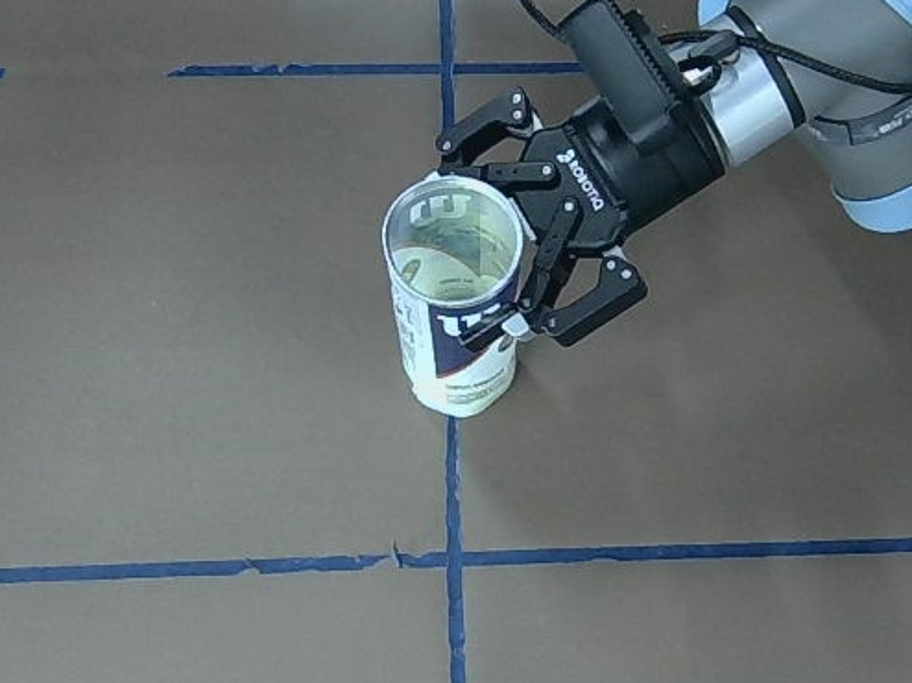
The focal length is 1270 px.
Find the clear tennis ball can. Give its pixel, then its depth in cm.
(449, 237), 75.2 cm
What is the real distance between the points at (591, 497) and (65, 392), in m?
0.367
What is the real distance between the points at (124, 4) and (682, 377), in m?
0.536
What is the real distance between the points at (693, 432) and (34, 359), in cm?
45.7
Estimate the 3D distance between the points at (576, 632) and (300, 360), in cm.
26.9
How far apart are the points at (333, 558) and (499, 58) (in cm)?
42.7
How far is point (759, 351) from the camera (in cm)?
90.8
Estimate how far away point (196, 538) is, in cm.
83.6
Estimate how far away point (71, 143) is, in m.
0.954
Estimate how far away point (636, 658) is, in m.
0.811
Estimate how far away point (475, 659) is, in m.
0.810
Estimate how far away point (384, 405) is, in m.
0.877
